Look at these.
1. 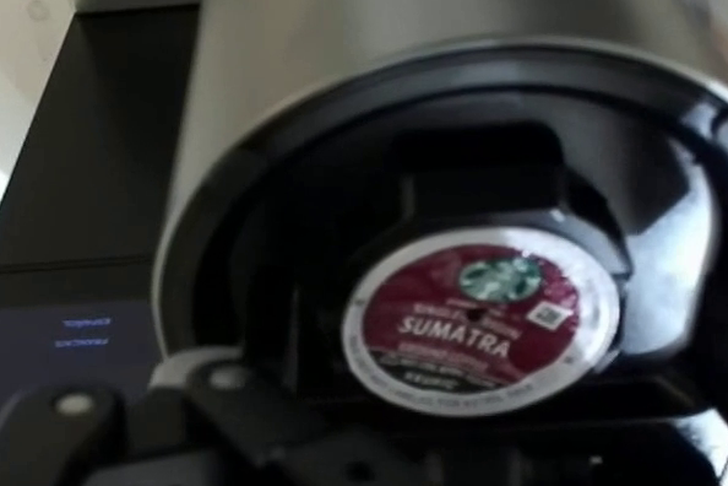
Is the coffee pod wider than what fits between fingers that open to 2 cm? yes
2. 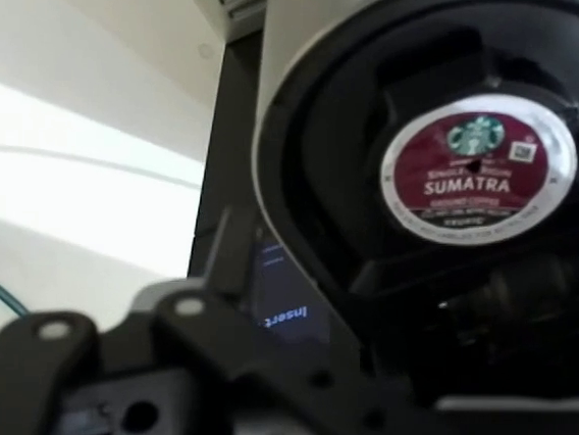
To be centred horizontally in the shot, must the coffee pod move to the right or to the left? left
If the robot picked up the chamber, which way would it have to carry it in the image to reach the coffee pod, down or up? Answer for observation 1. down
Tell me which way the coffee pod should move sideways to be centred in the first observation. left
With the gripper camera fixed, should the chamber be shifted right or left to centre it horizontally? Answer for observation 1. left
